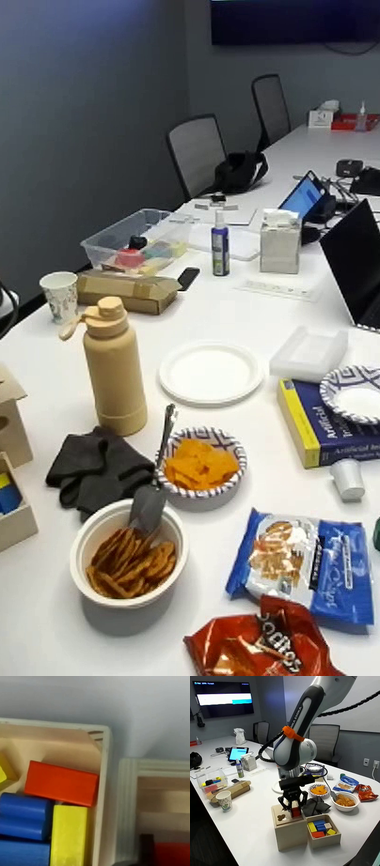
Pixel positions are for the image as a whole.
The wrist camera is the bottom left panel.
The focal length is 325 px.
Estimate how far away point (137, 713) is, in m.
0.305
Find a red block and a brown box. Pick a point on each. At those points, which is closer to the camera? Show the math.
Red block: at (61, 783), depth ~ 27.8 cm
Brown box: at (20, 723), depth ~ 24.9 cm
Depths: 24.9 < 27.8
Closer: brown box
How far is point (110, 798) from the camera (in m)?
0.295
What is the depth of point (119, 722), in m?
0.306
